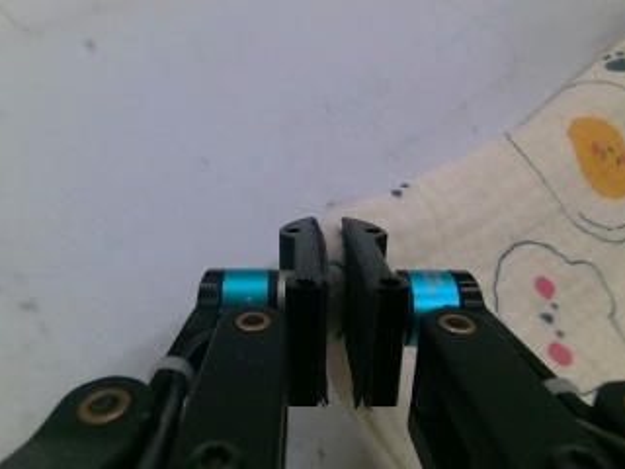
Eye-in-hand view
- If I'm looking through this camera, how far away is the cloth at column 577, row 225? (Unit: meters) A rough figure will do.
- That's 0.17 meters.
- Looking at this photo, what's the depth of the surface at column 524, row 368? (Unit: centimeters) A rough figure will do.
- The surface at column 524, row 368 sits about 6 centimeters away.
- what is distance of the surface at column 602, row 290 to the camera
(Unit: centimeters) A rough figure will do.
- 16 centimeters or so.
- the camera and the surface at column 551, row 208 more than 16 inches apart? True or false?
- false
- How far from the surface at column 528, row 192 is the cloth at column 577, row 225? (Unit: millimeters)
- About 23 millimeters, straight-line.
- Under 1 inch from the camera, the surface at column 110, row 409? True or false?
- false
